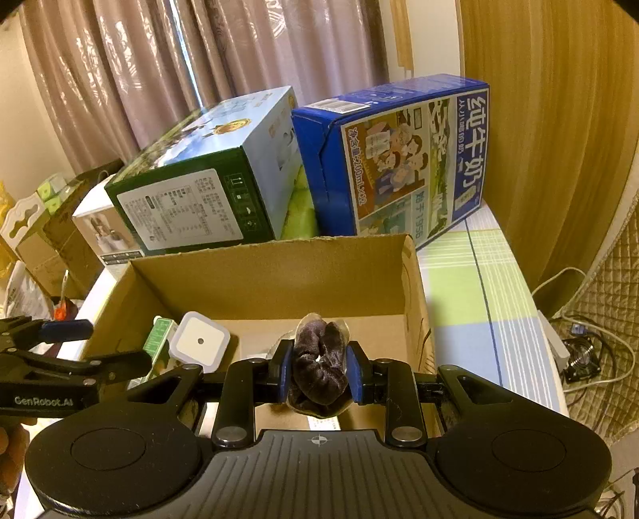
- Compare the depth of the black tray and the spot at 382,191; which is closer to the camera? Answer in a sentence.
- This image doesn't seem to have a black tray in it.
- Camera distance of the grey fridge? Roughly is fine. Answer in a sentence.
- I can't see the grey fridge here.
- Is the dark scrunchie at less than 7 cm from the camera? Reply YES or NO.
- NO
